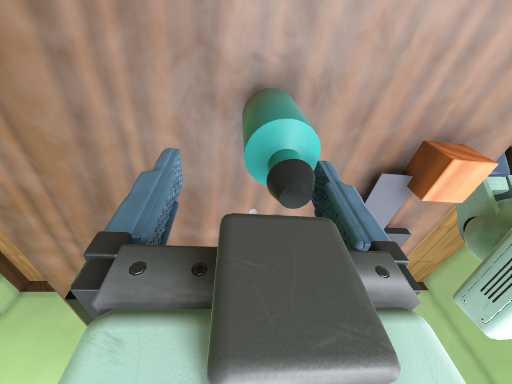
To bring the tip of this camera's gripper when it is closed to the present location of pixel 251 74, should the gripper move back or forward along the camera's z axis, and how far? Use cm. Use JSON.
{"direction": "forward", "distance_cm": 5.7}

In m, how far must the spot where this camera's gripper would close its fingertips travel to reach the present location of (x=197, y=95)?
0.121

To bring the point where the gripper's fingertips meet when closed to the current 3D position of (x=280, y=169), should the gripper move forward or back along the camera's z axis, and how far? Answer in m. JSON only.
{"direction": "back", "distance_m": 0.025}

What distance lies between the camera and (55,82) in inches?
8.18

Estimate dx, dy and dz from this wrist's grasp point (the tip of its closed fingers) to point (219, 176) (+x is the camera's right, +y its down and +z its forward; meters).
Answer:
(-0.044, -0.006, 0.130)

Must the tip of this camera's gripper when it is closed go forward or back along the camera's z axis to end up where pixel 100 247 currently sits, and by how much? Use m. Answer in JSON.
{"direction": "back", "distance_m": 0.081}

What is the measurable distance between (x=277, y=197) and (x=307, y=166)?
0.088 ft

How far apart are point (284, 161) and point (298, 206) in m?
0.030

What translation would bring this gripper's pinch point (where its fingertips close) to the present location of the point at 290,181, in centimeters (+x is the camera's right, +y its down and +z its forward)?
(2.5, 0.9, -3.1)

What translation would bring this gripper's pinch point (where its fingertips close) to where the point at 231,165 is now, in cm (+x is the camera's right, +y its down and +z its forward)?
(-2.7, -1.9, 12.1)

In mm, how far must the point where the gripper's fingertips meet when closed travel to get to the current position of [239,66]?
119

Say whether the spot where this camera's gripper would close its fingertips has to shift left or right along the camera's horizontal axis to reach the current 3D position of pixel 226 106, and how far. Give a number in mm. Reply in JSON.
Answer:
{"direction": "left", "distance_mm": 27}

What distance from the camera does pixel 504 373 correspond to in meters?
1.463

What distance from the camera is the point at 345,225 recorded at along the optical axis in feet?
0.356

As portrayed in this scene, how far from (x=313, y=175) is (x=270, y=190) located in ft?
0.094

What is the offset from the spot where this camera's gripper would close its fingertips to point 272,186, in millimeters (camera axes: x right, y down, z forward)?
(15, 12, -22)

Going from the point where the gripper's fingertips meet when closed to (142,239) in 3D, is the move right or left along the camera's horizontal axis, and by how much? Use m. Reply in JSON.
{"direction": "left", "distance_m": 0.040}

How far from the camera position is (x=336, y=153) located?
0.911ft

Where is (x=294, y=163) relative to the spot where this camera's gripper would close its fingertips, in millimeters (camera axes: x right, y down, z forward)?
(28, -2, -25)

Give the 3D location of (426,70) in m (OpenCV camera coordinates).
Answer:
(0.176, -0.125, 0.223)
